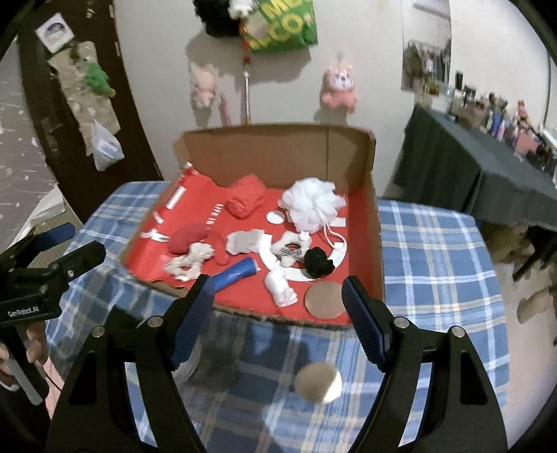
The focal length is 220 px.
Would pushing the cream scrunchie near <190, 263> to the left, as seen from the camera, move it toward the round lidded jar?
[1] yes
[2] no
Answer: [2] no
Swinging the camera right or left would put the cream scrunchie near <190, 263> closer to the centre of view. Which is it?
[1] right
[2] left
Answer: [2] left
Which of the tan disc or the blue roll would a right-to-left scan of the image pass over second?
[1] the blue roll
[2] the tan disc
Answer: [1] the blue roll
